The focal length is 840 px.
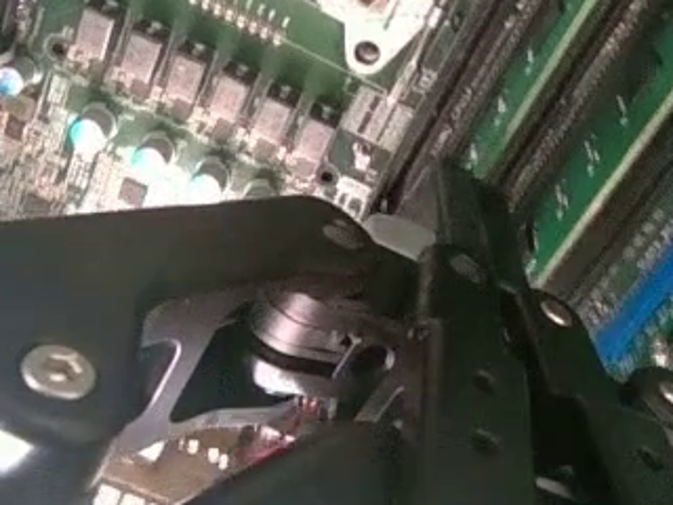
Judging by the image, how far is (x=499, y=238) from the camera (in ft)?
0.481

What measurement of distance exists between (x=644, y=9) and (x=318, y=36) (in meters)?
0.068

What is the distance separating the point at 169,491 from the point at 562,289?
11.1cm

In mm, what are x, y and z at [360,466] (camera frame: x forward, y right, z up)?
(85, 3, -22)

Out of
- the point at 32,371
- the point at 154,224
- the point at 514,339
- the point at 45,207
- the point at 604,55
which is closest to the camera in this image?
the point at 32,371

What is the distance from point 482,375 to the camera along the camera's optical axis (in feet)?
0.318

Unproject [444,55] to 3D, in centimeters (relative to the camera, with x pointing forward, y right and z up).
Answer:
(17.7, 2.3, 4.2)

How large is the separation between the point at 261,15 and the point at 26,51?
5.6 centimetres

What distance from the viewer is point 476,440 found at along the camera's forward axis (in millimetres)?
86

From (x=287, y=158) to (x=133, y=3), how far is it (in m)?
0.047

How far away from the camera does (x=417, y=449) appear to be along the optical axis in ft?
0.271

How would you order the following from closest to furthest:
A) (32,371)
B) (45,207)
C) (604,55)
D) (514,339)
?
(32,371) < (514,339) < (604,55) < (45,207)

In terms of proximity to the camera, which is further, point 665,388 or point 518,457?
point 665,388

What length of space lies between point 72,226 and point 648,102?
0.128m

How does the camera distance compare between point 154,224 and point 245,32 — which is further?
point 245,32

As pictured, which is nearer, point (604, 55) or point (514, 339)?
point (514, 339)

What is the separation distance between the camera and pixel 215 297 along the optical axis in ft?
0.325

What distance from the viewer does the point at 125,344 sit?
0.272ft

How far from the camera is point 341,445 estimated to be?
0.087 m

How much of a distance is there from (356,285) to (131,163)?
0.095 metres

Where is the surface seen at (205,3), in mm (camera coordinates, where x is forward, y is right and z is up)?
(180, -28, 53)

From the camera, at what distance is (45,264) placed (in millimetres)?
88

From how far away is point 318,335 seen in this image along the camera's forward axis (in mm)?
114
